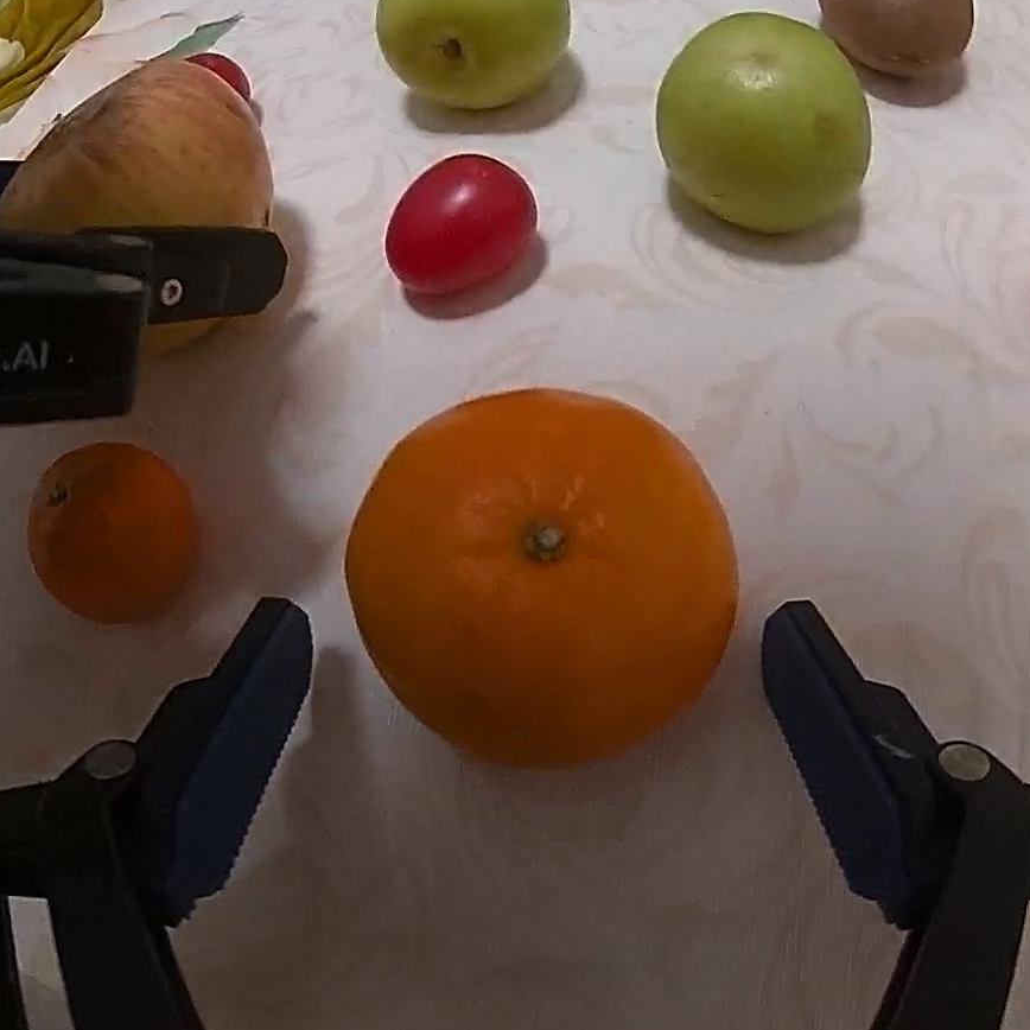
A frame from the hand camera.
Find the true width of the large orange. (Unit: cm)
5.5

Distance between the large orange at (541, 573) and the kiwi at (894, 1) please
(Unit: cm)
19.1

